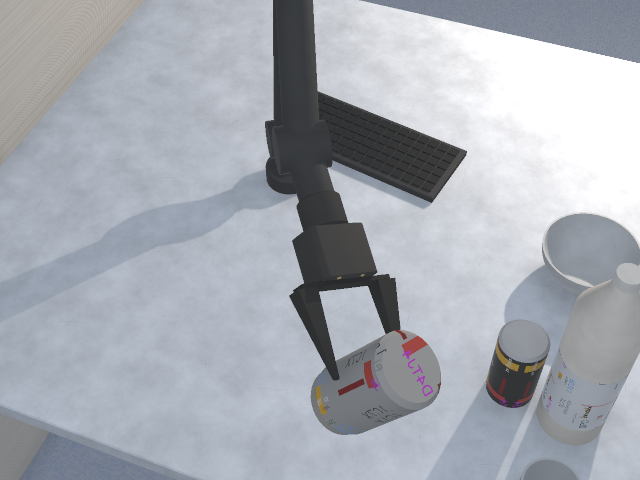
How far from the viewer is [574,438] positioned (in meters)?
1.17

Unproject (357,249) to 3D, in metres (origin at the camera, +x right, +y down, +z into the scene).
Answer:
(0.044, 0.011, 1.047)

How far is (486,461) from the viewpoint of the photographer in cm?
116.4

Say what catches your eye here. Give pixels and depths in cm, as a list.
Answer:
- can [517,363]: 112.9 cm
- keyboard [388,149]: 151.5 cm

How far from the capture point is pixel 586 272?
1.36 metres

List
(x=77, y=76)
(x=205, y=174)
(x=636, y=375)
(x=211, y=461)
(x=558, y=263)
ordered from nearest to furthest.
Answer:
(x=211, y=461) → (x=636, y=375) → (x=558, y=263) → (x=205, y=174) → (x=77, y=76)

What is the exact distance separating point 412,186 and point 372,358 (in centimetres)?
56.6

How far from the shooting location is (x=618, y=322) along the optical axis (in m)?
0.99

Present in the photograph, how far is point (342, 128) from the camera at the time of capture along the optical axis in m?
1.55

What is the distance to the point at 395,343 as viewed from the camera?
37.76 inches

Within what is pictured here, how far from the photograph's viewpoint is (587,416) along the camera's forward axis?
112.0 cm

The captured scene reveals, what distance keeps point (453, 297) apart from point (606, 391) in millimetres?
313

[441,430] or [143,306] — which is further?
[143,306]

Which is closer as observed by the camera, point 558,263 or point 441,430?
point 441,430

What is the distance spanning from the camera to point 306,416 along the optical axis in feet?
3.96

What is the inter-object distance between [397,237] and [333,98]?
331 millimetres

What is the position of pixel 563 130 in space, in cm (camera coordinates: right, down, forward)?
(42.8, -19.2, 157.1)
